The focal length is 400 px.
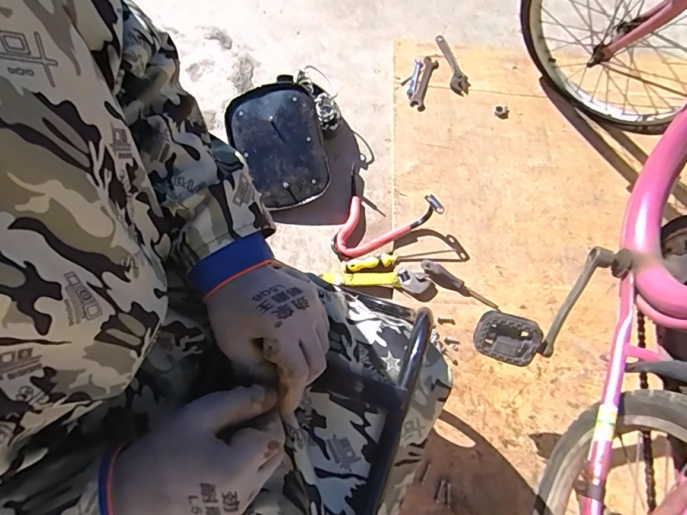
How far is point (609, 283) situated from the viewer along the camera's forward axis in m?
0.89

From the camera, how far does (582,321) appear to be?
85.8 centimetres

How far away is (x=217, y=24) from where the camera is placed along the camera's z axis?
3.645 ft

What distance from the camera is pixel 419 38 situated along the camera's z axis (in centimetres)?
110.7

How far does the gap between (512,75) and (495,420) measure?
868mm

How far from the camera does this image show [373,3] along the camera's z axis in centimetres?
115.1

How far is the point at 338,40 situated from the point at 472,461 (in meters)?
1.07

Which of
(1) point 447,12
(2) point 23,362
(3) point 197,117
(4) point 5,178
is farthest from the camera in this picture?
(1) point 447,12

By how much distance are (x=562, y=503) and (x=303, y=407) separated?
509 millimetres

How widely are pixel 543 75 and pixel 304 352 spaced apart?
106.5 cm

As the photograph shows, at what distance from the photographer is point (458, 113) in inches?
40.20

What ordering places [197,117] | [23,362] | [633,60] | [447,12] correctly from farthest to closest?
[447,12] > [633,60] > [197,117] > [23,362]

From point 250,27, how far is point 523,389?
112.9 cm

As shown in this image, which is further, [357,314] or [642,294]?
[642,294]

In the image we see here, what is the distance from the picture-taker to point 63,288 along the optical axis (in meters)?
0.21

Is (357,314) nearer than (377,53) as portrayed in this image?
Yes

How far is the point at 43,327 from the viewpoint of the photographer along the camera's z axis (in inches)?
8.20

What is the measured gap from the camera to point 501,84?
1.07 m

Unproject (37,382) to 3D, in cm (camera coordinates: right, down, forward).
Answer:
(-16.8, 6.9, 22.1)

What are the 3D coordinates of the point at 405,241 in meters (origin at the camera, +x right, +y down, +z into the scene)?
(0.139, -0.035, 0.897)

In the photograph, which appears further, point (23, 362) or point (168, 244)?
point (168, 244)

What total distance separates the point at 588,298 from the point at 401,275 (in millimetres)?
416

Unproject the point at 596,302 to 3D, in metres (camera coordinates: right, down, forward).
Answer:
(0.551, 0.099, 0.877)
